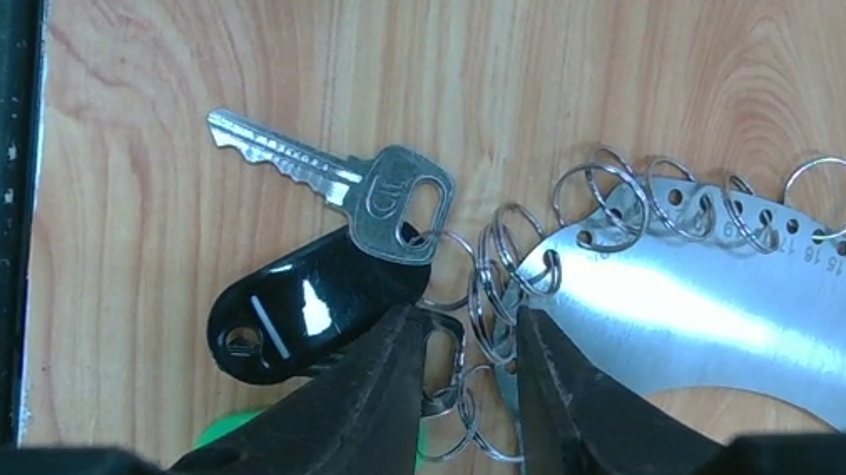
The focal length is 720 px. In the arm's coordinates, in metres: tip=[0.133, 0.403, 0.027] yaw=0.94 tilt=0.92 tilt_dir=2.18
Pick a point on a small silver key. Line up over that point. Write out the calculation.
Small silver key: at (361, 186)
Spot straight below the gripper: (429, 321)
Gap right in the picture ≈ -0.016 m
Gap up in the picture ≈ 0.030 m
Picture right, in the arm's axes = (cos(yaw), sin(yaw)) = (cos(0.94), sin(0.94)) = (0.590, 0.808)
Picture up, in the arm's axes = (-sin(yaw), cos(yaw)) = (-0.808, 0.590)
Move = gap right × picture right + gap up × picture up = -0.016 × (0.590, 0.808) + 0.030 × (-0.808, 0.590) = (-0.034, 0.005) m
Target = tip + move = (0.133, 0.403) + (-0.034, 0.005) = (0.099, 0.408) m
Length of the move = √((-0.034)² + 0.005²) = 0.034 m
Lined up before moving (within 0.02 m)? 0.034 ≥ 0.02, so no
